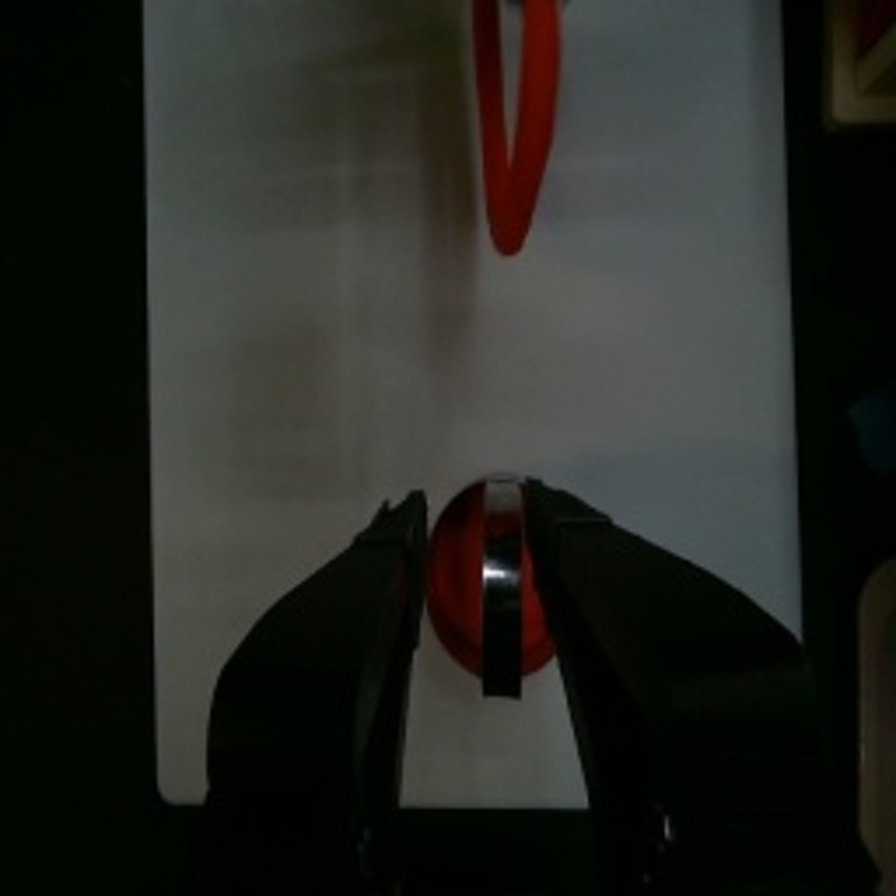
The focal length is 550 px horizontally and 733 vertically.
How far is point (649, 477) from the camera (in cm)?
21.2
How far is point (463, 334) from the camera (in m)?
0.219
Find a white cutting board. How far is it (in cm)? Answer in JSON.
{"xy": [337, 327], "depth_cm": 22.4}
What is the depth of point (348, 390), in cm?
22.4
